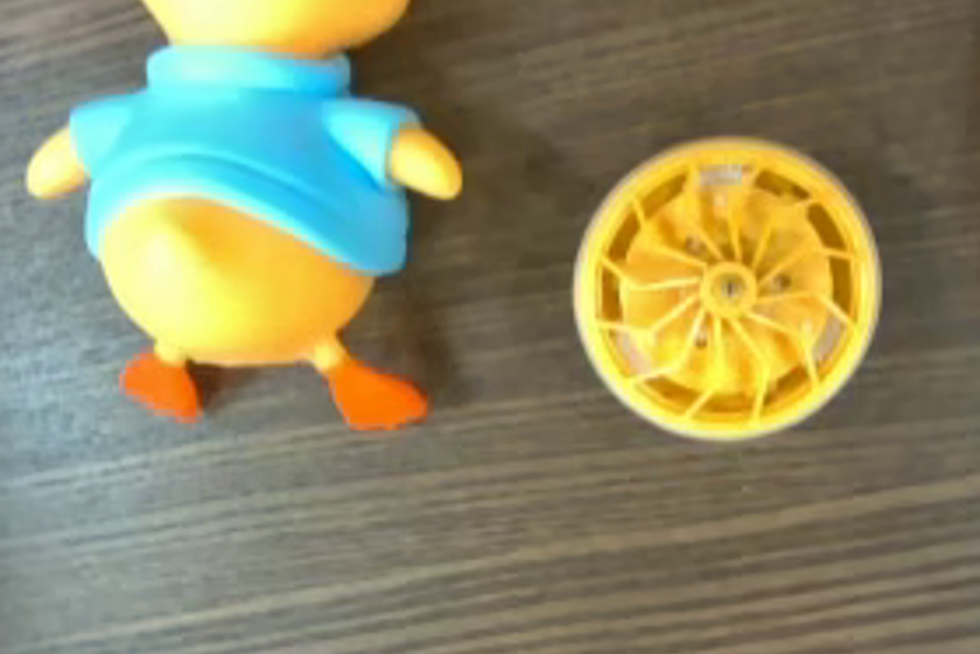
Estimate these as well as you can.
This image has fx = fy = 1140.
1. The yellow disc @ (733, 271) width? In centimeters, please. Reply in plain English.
Width-wise, the yellow disc @ (733, 271) comes in at 5.2cm.
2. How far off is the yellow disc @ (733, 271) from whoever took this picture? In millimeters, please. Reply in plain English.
Looking through the camera, the yellow disc @ (733, 271) is about 190mm away.
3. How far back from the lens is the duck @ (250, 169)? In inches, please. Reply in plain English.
Seen from the camera, the duck @ (250, 169) lies at a depth of 7.2in.
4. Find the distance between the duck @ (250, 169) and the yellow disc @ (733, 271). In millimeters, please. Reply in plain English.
The duck @ (250, 169) and the yellow disc @ (733, 271) are 81mm apart.
